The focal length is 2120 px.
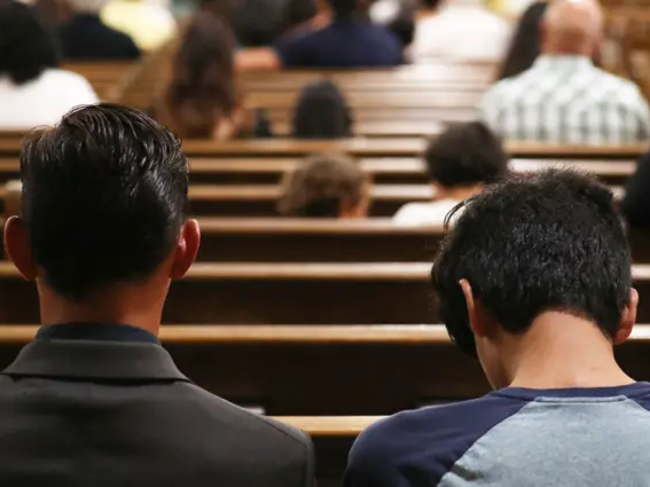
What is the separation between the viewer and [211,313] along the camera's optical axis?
4.74 m

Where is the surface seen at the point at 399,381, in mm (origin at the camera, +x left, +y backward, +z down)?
(-136, -3864, 251)

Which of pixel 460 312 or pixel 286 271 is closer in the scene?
pixel 460 312

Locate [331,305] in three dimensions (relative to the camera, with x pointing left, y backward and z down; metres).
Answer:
(-0.02, -4.74, 0.14)

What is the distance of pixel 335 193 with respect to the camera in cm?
607

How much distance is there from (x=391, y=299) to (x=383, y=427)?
2399 millimetres

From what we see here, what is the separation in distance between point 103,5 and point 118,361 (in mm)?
11506

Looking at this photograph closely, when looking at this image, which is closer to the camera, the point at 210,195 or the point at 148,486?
the point at 148,486

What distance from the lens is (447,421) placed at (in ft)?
7.33

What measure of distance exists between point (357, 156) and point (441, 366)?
12.4ft

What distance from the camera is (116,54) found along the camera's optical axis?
1302cm

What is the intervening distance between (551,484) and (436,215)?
363 cm

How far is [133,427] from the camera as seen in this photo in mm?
2077

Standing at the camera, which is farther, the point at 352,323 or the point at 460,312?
the point at 352,323

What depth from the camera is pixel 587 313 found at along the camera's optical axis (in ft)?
7.50

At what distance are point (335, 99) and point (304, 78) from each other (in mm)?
3006

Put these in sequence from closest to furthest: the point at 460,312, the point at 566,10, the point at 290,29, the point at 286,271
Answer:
1. the point at 460,312
2. the point at 286,271
3. the point at 566,10
4. the point at 290,29

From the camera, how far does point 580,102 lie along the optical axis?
7.96 meters

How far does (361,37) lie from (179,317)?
22.1 ft

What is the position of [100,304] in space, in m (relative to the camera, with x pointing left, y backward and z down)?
(0.23, -2.17, 0.06)

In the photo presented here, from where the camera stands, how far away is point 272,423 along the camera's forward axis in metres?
2.18

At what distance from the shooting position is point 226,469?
2100 millimetres

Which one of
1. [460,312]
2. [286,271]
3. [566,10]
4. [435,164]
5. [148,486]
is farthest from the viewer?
[566,10]
